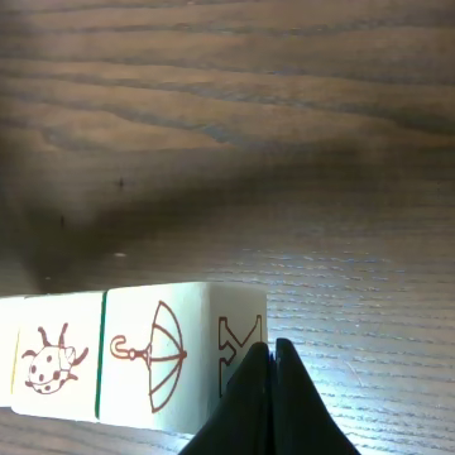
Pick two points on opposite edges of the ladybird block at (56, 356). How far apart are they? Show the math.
Actual size ≈ 2.9 cm
Endpoints: (53, 416), (60, 295)
Size in pixels = √((60 − 53)² + (416 − 295)²) = 121 px
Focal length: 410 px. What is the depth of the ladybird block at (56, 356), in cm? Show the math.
Distance = focal length × actual size ÷ size in pixels = 410 × 2.9 ÷ 121 = 9.8 cm
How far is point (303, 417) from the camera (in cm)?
6.3
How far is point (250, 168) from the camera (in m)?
0.19
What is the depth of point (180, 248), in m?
0.20
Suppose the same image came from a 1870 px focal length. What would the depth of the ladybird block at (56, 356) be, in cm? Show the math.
Distance = focal length × actual size ÷ size in pixels = 1870 × 2.9 ÷ 121 = 44.8 cm
